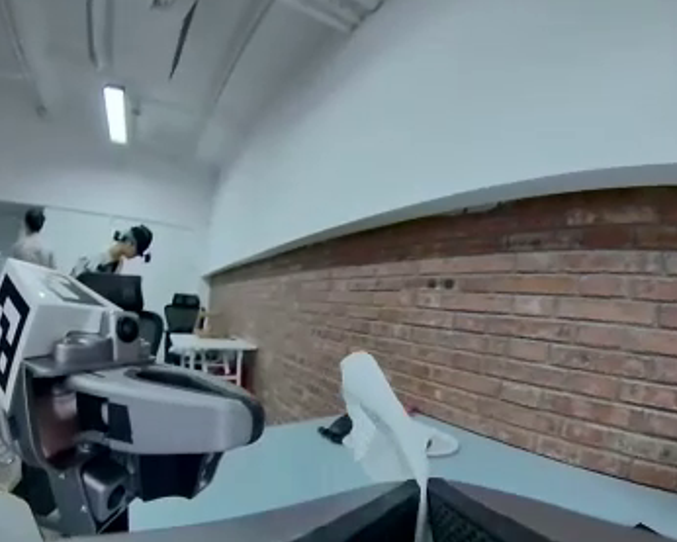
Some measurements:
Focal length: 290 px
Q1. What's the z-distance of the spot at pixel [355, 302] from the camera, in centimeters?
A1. I'd say 130.7 centimeters.

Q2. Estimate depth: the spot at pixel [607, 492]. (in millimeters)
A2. 313 millimeters, roughly.

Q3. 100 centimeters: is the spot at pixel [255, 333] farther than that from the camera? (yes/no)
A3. yes

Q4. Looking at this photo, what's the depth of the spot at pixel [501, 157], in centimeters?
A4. Roughly 66.5 centimeters from the viewpoint.

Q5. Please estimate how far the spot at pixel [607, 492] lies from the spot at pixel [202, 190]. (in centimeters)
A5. They're about 533.6 centimeters apart.

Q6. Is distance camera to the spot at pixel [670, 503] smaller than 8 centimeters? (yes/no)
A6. no

